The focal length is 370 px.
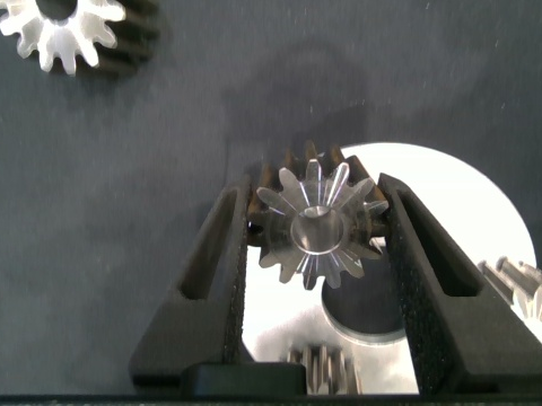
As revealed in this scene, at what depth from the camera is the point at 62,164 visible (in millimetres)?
177

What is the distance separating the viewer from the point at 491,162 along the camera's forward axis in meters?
0.15

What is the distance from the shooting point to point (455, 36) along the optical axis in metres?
0.14

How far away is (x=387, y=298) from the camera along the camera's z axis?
6.76 inches

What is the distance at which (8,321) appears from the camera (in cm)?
20.5

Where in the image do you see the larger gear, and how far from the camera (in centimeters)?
[316,221], 10.7 centimeters

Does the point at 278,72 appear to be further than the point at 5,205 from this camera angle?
No

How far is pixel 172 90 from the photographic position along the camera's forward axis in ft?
0.53

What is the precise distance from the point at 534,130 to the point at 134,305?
20.2 centimetres

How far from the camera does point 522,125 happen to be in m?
0.15

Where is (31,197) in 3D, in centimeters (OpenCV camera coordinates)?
(-11.9, -0.3, 18.4)

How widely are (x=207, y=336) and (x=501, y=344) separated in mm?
54

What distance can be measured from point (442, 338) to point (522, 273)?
0.10 m

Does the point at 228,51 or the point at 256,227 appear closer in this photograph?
the point at 256,227

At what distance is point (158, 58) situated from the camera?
0.16 metres

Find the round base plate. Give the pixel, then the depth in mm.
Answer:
(478, 214), 152 mm

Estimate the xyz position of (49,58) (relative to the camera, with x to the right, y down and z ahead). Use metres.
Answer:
(-0.079, -0.052, 0.131)

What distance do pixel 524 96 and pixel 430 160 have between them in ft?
0.14

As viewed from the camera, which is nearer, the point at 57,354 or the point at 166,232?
the point at 166,232
